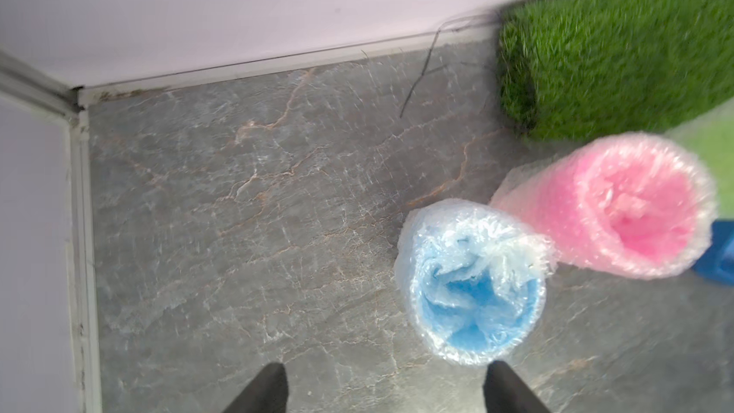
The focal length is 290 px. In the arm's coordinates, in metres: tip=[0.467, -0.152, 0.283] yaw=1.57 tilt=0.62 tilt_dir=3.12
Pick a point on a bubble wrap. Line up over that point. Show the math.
Bubble wrap: pixel (622, 203)
Where the gripper would land: (375, 294)
Gap right in the picture ~ 0.191 m
Gap up in the picture ~ 0.078 m
Picture right, in the arm's axes = (cos(yaw), sin(yaw)) = (cos(1.57), sin(1.57)) = (0.001, 1.000)
Picture up, in the arm's axes = (-sin(yaw), cos(yaw)) = (-1.000, 0.001)
Move = gap right * picture right + gap up * picture up = 0.191 * (0.001, 1.000) + 0.078 * (-1.000, 0.001) = (-0.078, 0.191) m
Goal = tip + move = (0.467, -0.152) + (-0.078, 0.191) = (0.389, 0.039) m
Distance to move = sqrt((-0.078)**2 + 0.191**2) = 0.206 m
Lined up before the move (within 0.02 m)? 0.206 >= 0.02, so no
